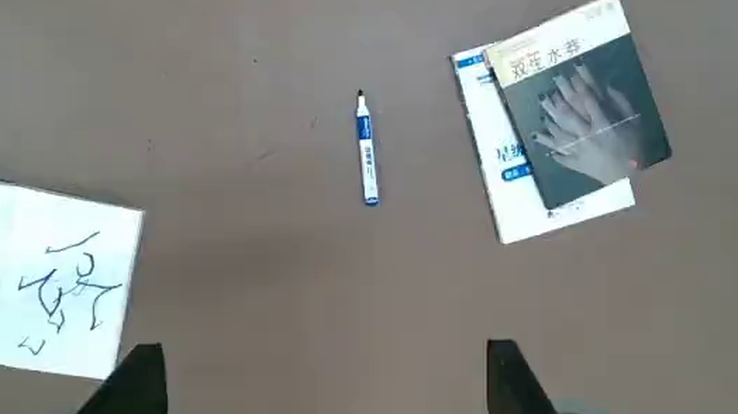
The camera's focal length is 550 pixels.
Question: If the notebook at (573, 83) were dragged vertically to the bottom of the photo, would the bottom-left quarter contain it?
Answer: no

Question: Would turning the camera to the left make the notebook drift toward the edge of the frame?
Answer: yes

